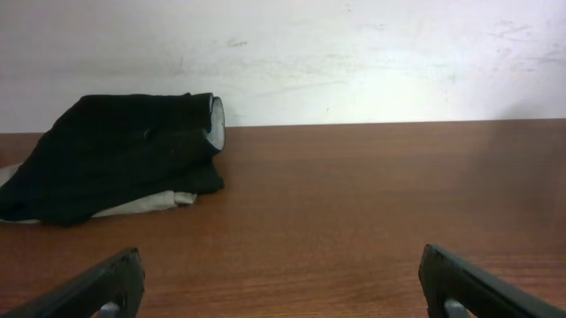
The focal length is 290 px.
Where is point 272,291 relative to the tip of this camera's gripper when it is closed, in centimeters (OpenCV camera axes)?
(-1.0, 9.4, 18.1)

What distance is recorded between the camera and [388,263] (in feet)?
1.002

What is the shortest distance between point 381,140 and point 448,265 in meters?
0.508

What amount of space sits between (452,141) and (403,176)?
188mm

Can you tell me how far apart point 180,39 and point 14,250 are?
406 millimetres

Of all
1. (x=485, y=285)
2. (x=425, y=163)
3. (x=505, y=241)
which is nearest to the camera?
(x=485, y=285)

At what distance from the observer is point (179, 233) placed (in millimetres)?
343

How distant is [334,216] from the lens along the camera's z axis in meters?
0.371

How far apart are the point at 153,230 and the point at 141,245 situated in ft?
0.081

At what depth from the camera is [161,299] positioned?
26.8 centimetres

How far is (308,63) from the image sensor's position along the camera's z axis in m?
0.571

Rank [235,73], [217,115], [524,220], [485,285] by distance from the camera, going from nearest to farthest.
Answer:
[485,285] < [524,220] < [217,115] < [235,73]

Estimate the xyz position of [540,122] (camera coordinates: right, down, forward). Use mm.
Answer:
(588, -85, 650)

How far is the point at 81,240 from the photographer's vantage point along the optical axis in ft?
1.084

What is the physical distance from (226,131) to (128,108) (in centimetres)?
18.3

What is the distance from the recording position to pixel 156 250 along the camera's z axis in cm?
31.9

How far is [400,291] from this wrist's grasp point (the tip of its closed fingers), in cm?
23.5

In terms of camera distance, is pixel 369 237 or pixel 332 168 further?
pixel 332 168

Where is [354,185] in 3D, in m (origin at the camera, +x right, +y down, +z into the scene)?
(0.105, 0.038, 0.433)

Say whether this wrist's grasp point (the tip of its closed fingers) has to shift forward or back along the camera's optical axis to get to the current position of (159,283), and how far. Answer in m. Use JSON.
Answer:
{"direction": "forward", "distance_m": 0.187}

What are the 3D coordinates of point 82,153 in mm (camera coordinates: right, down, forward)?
(-292, -9, 412)

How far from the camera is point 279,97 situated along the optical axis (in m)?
0.600

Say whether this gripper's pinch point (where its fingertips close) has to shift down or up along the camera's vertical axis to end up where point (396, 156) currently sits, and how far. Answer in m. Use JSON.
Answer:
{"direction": "up", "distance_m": 0.039}

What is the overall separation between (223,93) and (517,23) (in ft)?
1.986

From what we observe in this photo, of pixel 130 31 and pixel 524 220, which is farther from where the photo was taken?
pixel 130 31

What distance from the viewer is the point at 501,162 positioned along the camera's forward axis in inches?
19.35
